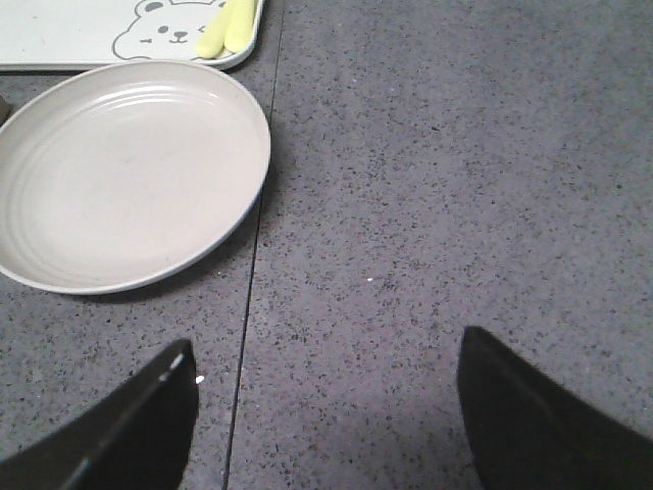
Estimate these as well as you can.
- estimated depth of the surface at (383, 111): 15 inches
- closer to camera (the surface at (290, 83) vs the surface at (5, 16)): the surface at (290, 83)
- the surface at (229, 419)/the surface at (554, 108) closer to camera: the surface at (229, 419)
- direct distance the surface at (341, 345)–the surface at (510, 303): 4 inches
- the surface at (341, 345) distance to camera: 11 inches
